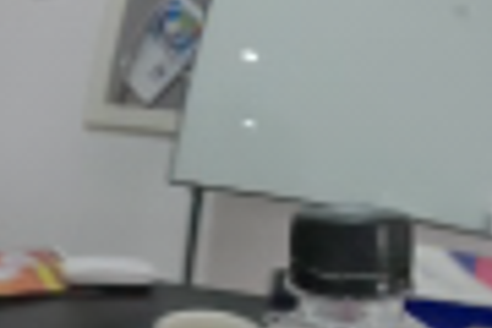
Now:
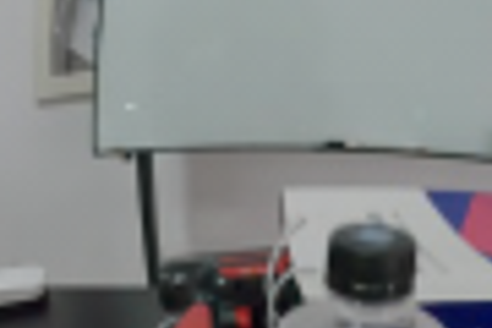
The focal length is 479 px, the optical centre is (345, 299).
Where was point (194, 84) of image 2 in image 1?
[263, 141]
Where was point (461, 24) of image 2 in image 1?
[473, 126]
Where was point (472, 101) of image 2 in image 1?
[473, 187]
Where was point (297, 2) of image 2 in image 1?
[354, 90]
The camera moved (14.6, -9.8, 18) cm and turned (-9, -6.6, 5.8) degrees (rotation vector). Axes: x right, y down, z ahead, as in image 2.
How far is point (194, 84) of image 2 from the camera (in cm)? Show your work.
In image 1: (263, 141)
Lens distortion: too large to triangulate
Depth by eye ~ 69.9 cm
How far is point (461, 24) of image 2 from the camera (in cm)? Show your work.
In image 1: (473, 126)
Lens distortion: too large to triangulate
Depth by eye ~ 71.1 cm
